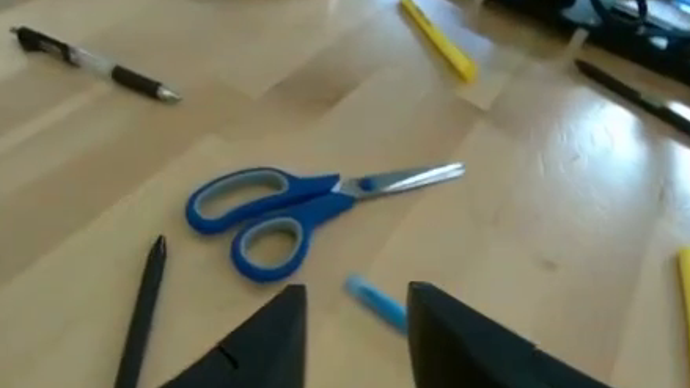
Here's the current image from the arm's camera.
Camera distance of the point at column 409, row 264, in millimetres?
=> 308 mm
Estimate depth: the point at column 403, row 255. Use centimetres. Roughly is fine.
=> 31 cm
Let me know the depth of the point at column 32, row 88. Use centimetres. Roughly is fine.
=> 34 cm
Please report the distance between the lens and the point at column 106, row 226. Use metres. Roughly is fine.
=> 0.28 m
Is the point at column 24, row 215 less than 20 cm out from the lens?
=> No
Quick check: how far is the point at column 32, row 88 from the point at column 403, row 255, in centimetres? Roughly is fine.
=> 28 cm
